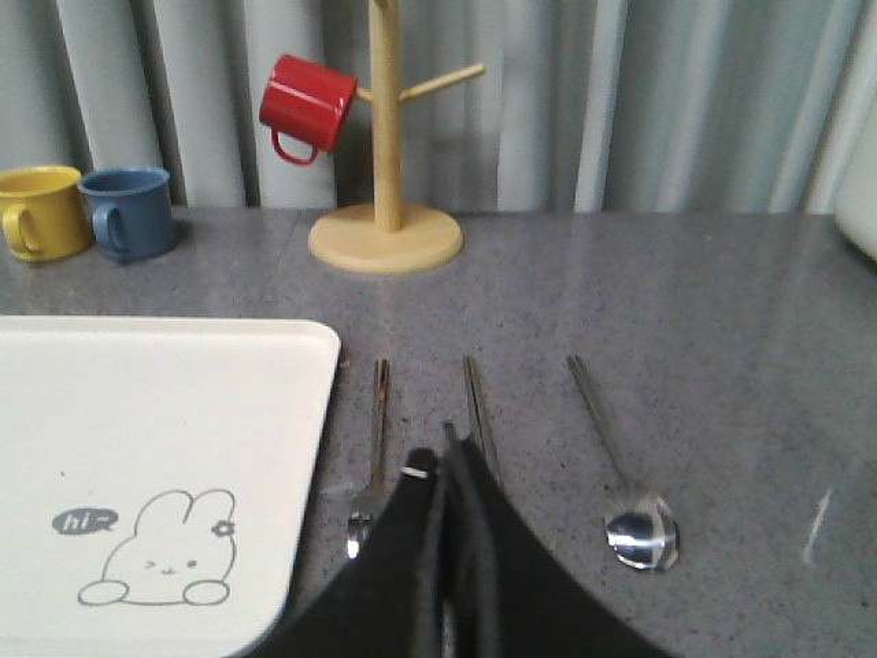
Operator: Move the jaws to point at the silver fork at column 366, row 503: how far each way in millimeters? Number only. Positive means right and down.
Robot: (-40, 148)
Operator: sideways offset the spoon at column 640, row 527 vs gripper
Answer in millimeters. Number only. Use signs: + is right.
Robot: 102
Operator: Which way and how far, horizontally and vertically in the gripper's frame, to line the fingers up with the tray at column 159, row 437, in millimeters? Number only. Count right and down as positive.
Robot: (-167, 139)
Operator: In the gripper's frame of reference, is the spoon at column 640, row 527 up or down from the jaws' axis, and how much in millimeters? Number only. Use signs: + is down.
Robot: 155
